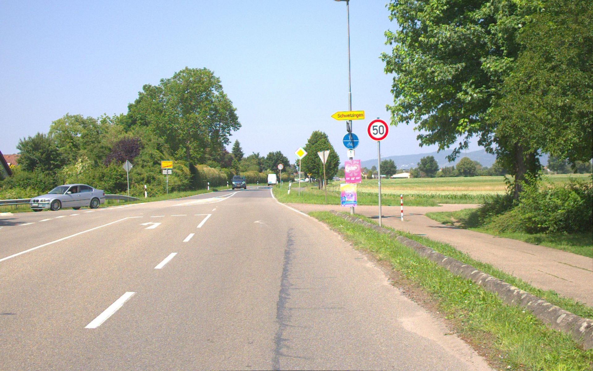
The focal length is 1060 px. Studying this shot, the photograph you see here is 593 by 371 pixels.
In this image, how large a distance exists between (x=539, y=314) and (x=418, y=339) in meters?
1.22

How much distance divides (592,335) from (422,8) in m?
25.0

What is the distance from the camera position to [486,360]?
8370 millimetres

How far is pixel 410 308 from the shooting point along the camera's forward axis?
11.5 m

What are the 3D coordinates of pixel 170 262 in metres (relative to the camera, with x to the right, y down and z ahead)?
(-1.96, 1.27, 16.81)

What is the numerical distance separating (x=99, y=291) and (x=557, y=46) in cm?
1330

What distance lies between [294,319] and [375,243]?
9510 millimetres

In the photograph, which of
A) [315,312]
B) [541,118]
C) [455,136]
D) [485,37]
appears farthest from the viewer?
[455,136]

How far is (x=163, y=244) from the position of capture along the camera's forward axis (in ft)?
67.4

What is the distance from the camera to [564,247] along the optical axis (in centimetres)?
2365

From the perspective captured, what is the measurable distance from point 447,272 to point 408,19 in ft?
65.6

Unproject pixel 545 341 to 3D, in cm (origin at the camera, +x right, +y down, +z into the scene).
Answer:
(200, 126, 844)

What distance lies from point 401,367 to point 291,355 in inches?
38.0

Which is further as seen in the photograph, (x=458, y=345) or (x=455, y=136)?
(x=455, y=136)

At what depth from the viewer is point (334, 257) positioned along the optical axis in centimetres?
1788

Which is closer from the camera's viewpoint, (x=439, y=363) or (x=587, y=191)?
(x=439, y=363)

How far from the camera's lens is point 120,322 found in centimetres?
1032

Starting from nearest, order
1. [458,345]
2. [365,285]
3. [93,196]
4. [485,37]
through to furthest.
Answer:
1. [458,345]
2. [365,285]
3. [485,37]
4. [93,196]

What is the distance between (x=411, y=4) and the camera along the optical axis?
32.1 meters

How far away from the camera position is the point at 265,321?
10.4 metres

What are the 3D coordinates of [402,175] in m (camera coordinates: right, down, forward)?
(2.91, -0.16, 28.47)

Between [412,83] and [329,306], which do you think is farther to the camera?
[412,83]

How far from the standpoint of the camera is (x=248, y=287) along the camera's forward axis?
13.3 m
